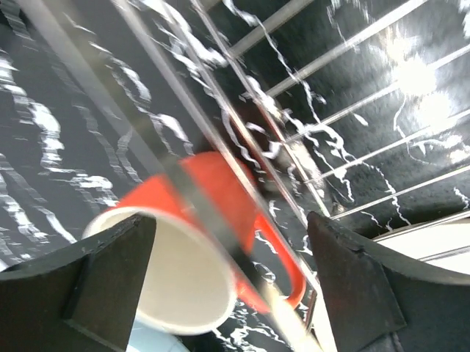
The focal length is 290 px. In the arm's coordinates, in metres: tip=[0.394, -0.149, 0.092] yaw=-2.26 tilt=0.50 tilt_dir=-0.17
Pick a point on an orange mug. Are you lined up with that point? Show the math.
Orange mug: pixel (192, 289)
Where the gripper would land: (232, 215)
Gap right in the picture ≈ -0.024 m
Gap up in the picture ≈ -0.054 m
Picture right, in the arm's axes = (cos(yaw), sin(yaw)) = (cos(-2.26), sin(-2.26)) = (-0.636, -0.772)
Picture up, in the arm's axes = (-sin(yaw), cos(yaw)) = (0.772, -0.636)
Move = gap right · picture right + gap up · picture up = -0.024 · (-0.636, -0.772) + (-0.054) · (0.772, -0.636) = (-0.026, 0.053) m
Goal = tip + move = (0.394, -0.149) + (-0.026, 0.053) = (0.368, -0.096) m
Length of the move = √((-0.026)² + 0.053²) = 0.059 m
Lined up (within 0.02 m)? 0.059 ≥ 0.02, so no
